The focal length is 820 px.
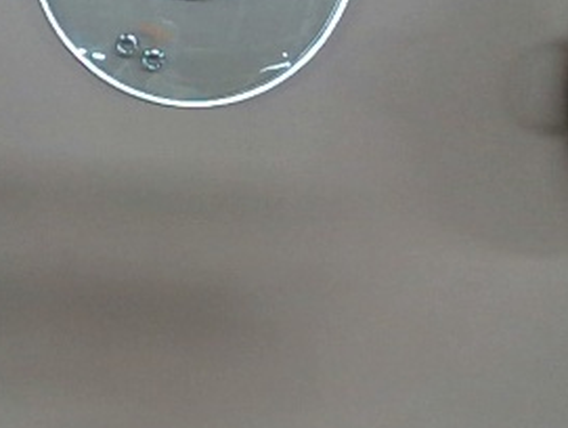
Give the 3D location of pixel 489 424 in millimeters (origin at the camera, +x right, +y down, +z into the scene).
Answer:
(170, 176, 725)

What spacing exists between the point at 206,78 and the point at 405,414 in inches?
12.87

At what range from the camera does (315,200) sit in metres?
0.643

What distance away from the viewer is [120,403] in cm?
65.5

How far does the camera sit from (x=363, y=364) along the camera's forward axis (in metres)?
0.687

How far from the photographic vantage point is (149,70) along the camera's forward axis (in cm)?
59.0

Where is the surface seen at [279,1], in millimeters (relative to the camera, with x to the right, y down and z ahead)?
(-4, -158, 597)

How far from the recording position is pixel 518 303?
0.701 m

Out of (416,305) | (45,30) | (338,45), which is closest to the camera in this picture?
(45,30)

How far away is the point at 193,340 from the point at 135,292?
6.2 centimetres

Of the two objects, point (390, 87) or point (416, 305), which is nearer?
point (390, 87)

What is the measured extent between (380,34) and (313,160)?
0.108 metres

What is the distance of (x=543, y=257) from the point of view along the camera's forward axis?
2.278 feet

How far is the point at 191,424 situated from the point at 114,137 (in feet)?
0.805

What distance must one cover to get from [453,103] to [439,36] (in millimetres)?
54

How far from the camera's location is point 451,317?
2.271ft

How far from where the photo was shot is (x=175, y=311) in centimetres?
64.3

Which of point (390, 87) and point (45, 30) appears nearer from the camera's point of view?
point (45, 30)

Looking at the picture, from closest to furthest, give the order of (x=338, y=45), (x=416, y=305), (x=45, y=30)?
(x=45, y=30) → (x=338, y=45) → (x=416, y=305)

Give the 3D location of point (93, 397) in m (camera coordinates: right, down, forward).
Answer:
(-0.154, 0.147, 0.649)

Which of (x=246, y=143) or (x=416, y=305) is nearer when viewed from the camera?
(x=246, y=143)

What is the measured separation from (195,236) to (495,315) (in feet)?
0.846

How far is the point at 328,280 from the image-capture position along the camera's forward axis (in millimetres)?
662
